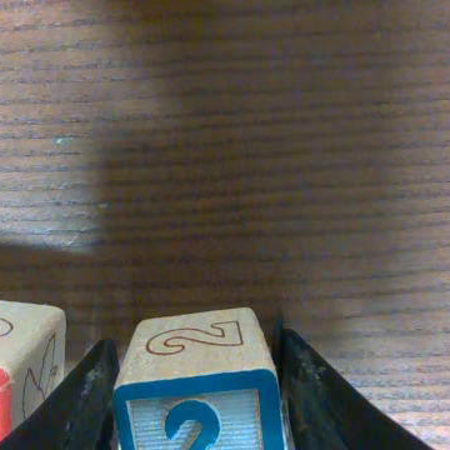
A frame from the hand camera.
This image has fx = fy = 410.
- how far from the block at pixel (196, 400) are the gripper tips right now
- ~0.9 inches
